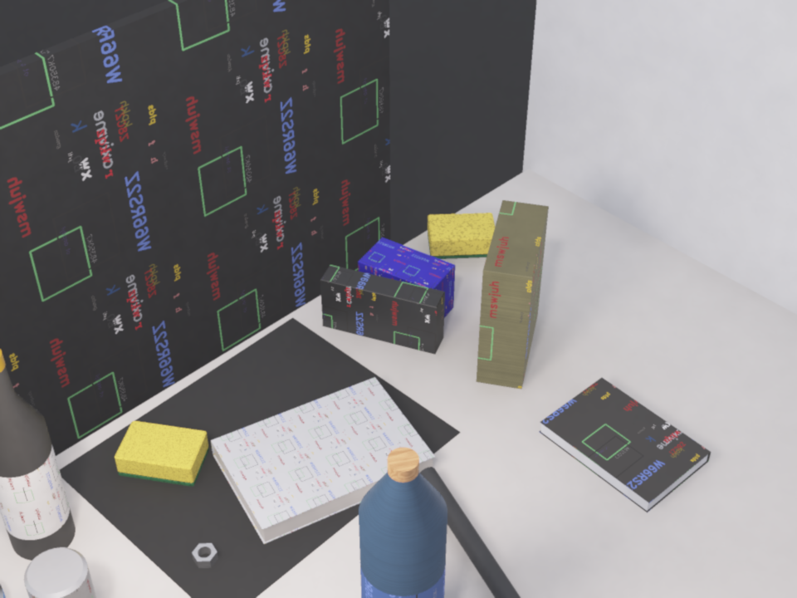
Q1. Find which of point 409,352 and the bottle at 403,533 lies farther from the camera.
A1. Point 409,352

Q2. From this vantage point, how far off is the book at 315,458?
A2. Approximately 149 cm

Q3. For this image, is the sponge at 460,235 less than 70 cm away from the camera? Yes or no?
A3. No

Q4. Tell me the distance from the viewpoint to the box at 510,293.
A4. Approximately 152 cm

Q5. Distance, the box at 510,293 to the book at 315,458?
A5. Approximately 32 cm

